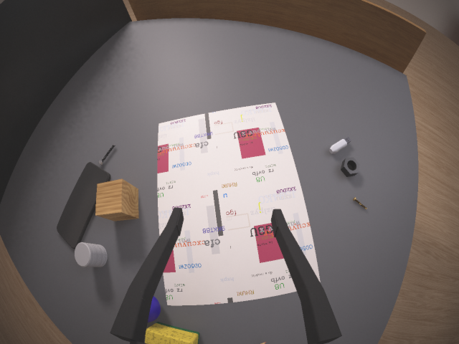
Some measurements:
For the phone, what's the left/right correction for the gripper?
My estimate is 261 millimetres left.

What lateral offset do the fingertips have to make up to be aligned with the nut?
193 millimetres right, approximately.

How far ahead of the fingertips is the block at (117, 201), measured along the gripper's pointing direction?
68 millimetres more.

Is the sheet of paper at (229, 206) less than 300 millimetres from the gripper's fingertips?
yes

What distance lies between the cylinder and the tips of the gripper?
My estimate: 221 millimetres.

